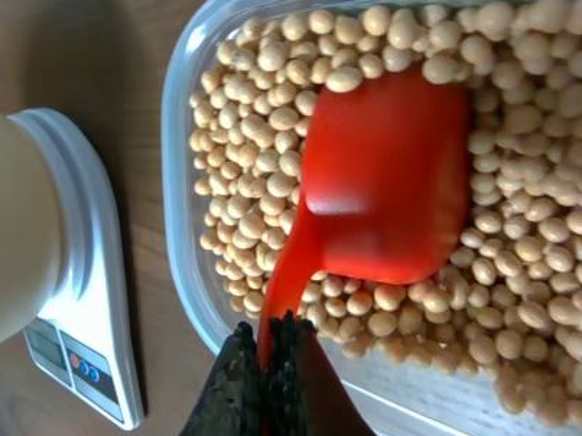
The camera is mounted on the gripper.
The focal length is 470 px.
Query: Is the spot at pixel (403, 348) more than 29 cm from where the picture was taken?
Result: No.
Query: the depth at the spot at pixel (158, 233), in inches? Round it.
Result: Around 11 in.
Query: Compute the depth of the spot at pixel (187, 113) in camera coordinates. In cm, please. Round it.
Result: Around 14 cm.
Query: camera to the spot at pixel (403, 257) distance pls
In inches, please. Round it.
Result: Around 4 in.
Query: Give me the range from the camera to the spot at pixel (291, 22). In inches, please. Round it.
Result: Around 5 in.
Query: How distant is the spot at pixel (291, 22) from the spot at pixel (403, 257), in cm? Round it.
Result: Around 7 cm.
